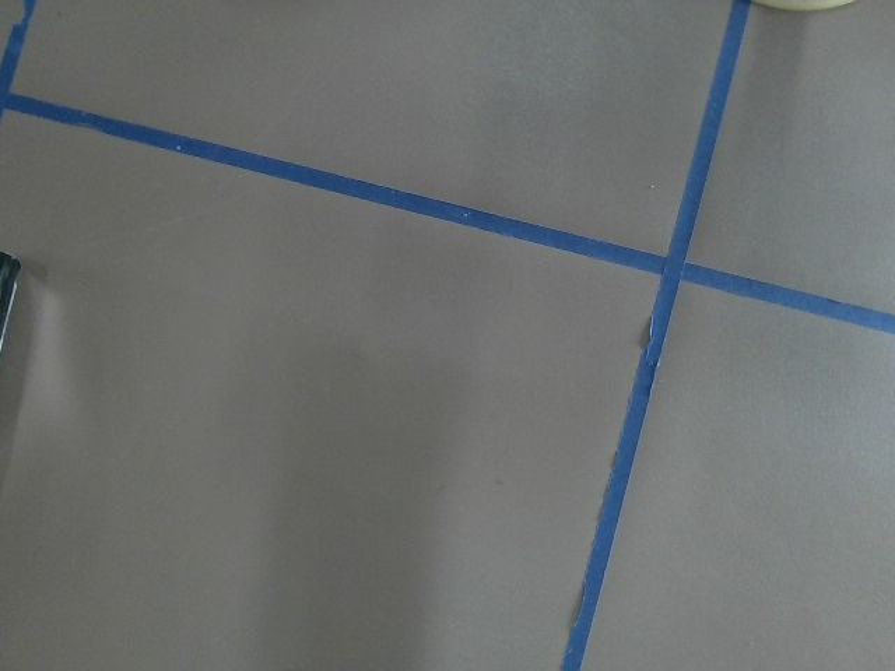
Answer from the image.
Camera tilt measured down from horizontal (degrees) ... 87°
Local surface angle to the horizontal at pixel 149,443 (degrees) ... 0°
